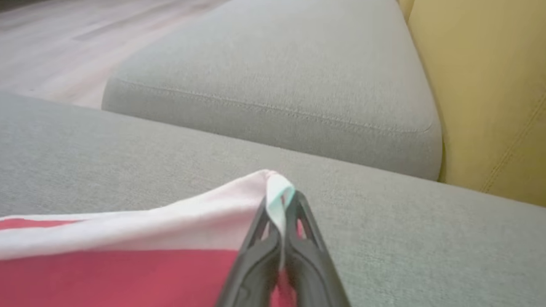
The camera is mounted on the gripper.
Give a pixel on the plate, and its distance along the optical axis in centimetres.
no plate in this image
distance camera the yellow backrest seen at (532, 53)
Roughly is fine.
about 31 cm
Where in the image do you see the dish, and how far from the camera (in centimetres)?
dish not visible
